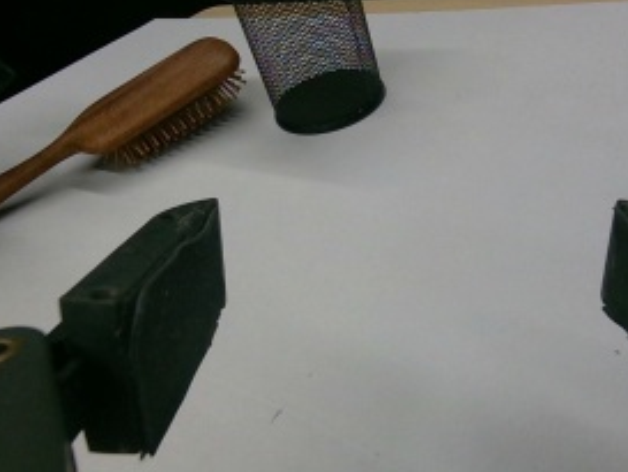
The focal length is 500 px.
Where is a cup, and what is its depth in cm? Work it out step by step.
Position in the image: (309, 33)
Endpoints: (255, 59), (366, 22)
Apparent size = √((366 − 255)² + (59 − 22)²) = 117 px
Actual size ≈ 7.5 cm
Distance from the camera = focal length × actual size / apparent size = 500 × 7.5 / 117 = 32.1 cm
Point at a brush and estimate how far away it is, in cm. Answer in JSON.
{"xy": [111, 120], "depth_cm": 33.9}
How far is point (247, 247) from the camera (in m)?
0.266
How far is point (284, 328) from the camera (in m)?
0.219
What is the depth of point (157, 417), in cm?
6.8
